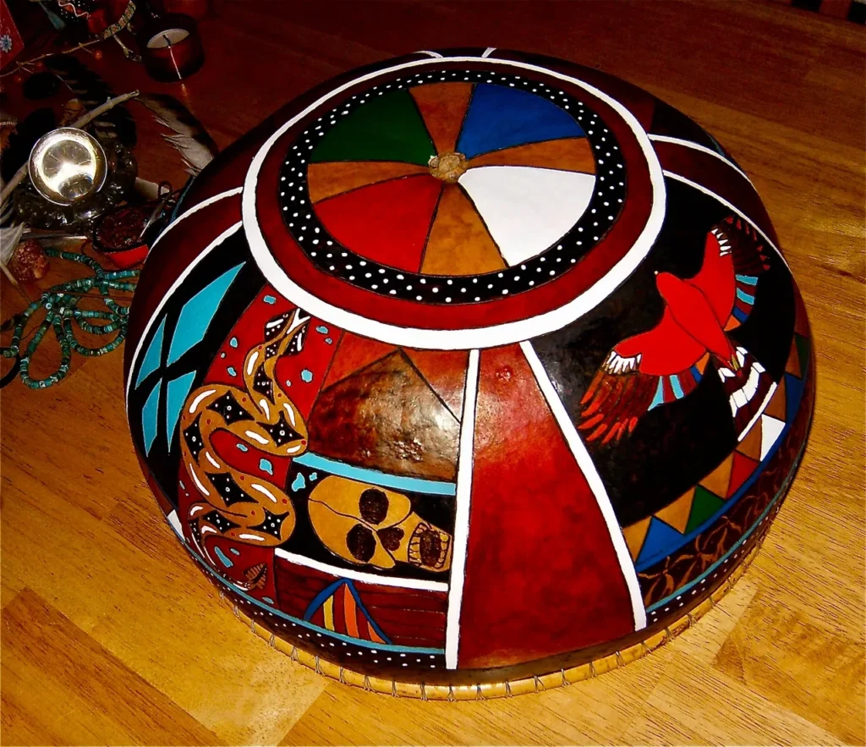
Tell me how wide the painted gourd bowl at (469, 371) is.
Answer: approximately 32.9 cm
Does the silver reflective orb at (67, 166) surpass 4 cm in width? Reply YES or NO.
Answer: YES
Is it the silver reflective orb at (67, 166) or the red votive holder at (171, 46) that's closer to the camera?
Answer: the silver reflective orb
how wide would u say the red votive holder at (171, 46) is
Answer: approximately 5.3 cm
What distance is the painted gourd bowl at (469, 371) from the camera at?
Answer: approximately 63.8 cm
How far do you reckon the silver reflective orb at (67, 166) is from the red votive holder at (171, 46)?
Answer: approximately 24.6 cm
